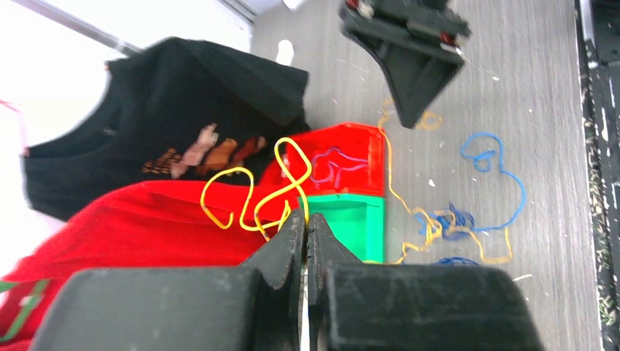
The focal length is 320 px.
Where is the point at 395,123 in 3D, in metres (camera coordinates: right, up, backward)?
(0.153, 0.096, -0.567)

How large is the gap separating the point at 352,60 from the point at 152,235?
1.655 feet

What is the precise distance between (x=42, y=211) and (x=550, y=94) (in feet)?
2.662

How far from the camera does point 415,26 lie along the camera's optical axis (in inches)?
9.02

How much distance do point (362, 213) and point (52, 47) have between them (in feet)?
1.997

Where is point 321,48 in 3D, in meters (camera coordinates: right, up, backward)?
(0.026, 0.294, -0.720)

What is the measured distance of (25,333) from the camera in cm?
39.3

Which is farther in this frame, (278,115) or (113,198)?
(278,115)

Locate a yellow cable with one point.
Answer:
[252,183]

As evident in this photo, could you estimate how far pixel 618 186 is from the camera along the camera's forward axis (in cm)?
37.1

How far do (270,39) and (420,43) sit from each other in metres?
0.687

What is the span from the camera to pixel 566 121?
16.27 inches

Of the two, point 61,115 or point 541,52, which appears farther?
point 61,115

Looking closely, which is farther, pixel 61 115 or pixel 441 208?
pixel 61 115

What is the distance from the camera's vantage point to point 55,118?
21.72 inches

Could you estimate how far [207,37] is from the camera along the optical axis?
0.823 meters

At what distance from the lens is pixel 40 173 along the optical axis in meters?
0.466

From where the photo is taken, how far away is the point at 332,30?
710 millimetres
